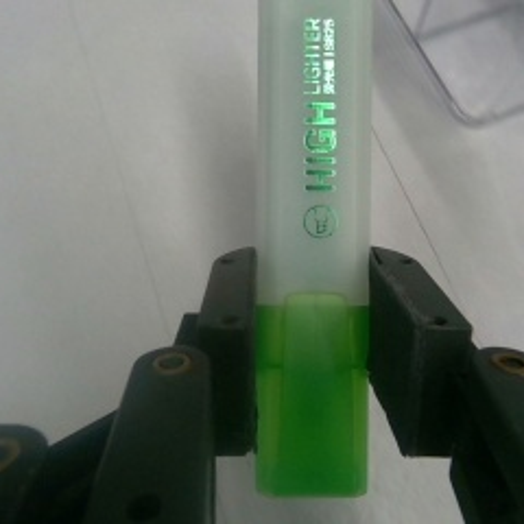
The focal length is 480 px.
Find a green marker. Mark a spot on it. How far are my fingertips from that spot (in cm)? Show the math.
Where the fingertips would meet: pixel (307, 298), depth ≈ 11.2 cm
Green marker: pixel (313, 62), depth ≈ 8.4 cm
Ahead = object depth - fingertip depth = 8.4 - 11.2 = -2.8 cm
Right of the fingertips ≈ -0.1 cm
Down from the fingertips ≈ -4.4 cm
Distance = √(ahead² + right² + down²) = √((-2.8)² + (-0.1)² + (-4.4)²) = 5.2 cm
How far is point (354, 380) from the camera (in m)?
0.087
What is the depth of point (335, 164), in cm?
8.5
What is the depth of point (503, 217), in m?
0.161
